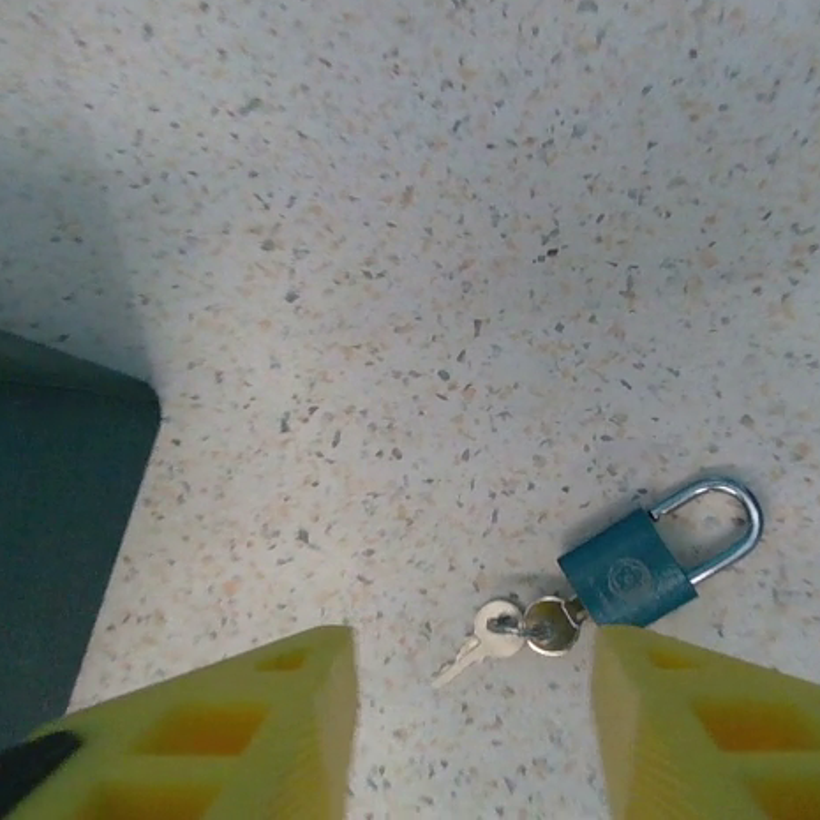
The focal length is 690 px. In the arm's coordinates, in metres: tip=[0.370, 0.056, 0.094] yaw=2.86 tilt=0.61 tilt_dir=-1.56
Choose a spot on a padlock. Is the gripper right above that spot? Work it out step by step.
Padlock: at (630, 575)
Spot straight below the gripper: (539, 579)
Error right in the image ~ 0.023 m
Error up in the image ~ 0.003 m
Image right, in the arm's axes = (cos(yaw), sin(yaw)) = (cos(2.86), sin(2.86)) = (-0.961, 0.278)
Image up, in the arm's axes = (-sin(yaw), cos(yaw)) = (-0.278, -0.961)
Move = error right * image right + error up * image up = 0.023 * (-0.961, 0.278) + 0.003 * (-0.278, -0.961) = (-0.023, 0.004) m
Goal = tip + move = (0.370, 0.056) + (-0.023, 0.004) = (0.347, 0.060) m
Length of the move = sqrt((-0.023)**2 + 0.004**2) = 0.023 m
Lined up (within 0.02 m)? 0.023 >= 0.02, so no
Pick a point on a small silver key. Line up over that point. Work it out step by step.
Small silver key: at (478, 644)
Spot straight below the gripper: (539, 579)
Error right in the image ~ -0.016 m
Error up in the image ~ -0.017 m
Image right, in the arm's axes = (cos(yaw), sin(yaw)) = (cos(2.86), sin(2.86)) = (-0.961, 0.278)
Image up, in the arm's axes = (-sin(yaw), cos(yaw)) = (-0.278, -0.961)
Move = error right * image right + error up * image up = -0.016 * (-0.961, 0.278) + (-0.017) * (-0.278, -0.961) = (0.020, 0.012) m
Goal = tip + move = (0.370, 0.056) + (0.020, 0.012) = (0.390, 0.068) m
Length of the move = sqrt(0.020**2 + 0.012**2) = 0.023 m
Lined up before moving (within 0.02 m)? 0.023 >= 0.02, so no
